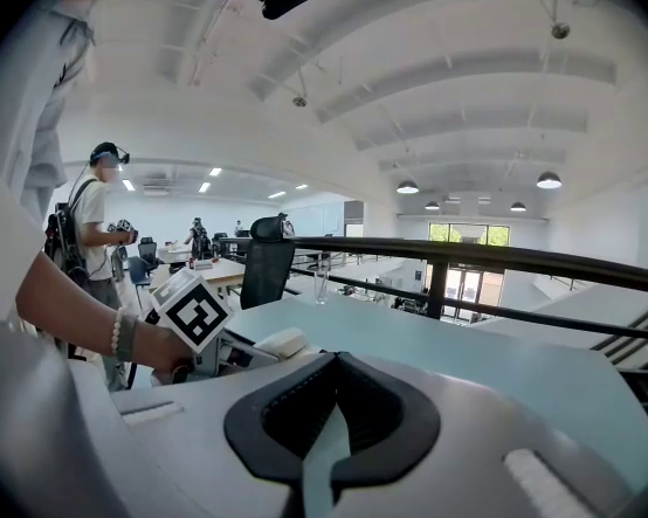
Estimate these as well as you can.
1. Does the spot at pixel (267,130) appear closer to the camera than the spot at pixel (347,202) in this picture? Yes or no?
Yes
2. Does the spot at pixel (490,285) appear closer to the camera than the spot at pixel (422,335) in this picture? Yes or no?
No
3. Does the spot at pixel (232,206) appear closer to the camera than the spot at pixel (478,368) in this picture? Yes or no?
No
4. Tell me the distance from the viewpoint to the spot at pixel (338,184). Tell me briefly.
Around 4.56 metres.
